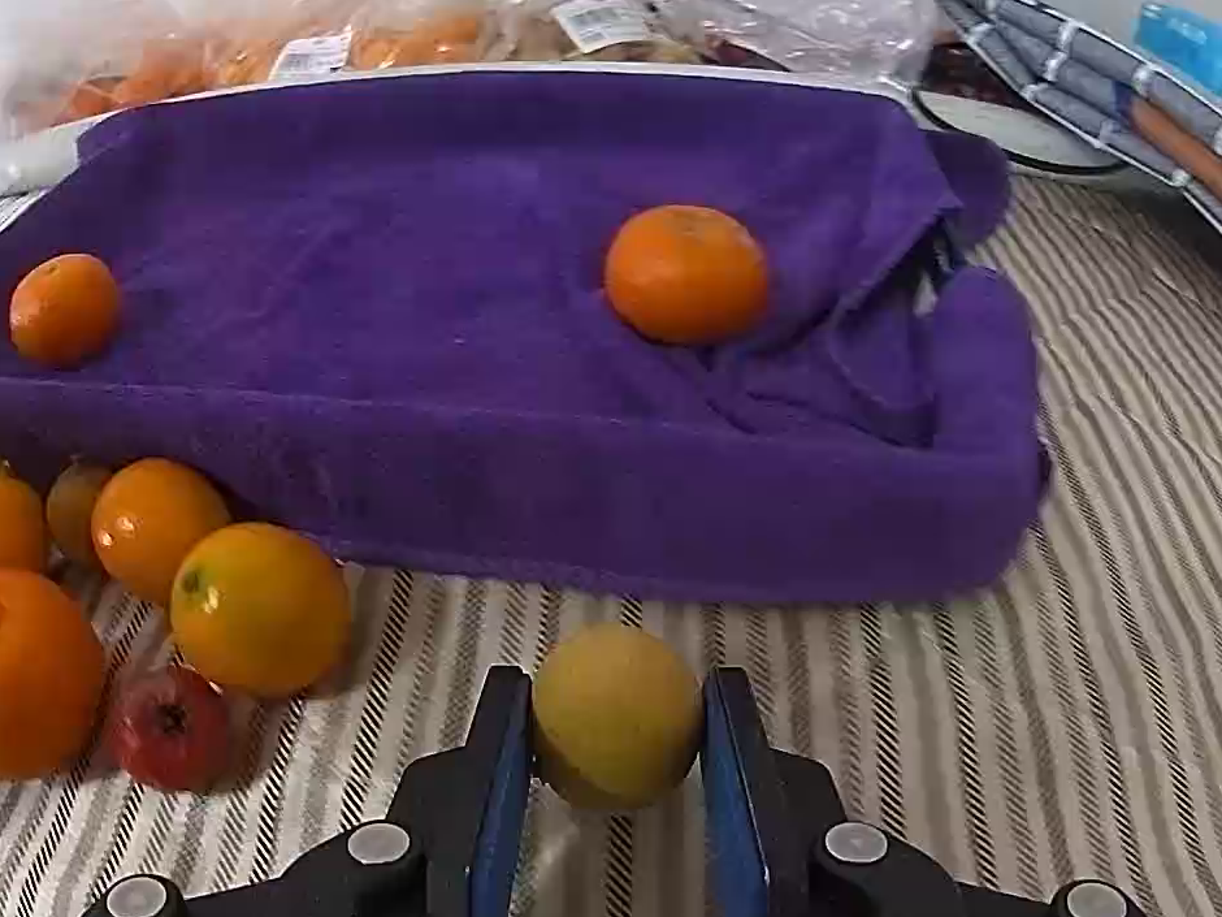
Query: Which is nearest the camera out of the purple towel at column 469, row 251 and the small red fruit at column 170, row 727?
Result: The small red fruit is the nearer one.
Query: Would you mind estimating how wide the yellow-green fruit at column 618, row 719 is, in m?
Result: 0.023 m, roughly.
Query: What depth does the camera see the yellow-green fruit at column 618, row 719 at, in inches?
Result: I'd say 4.0 in.
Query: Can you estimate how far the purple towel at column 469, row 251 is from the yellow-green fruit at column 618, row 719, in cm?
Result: approx 18.4 cm
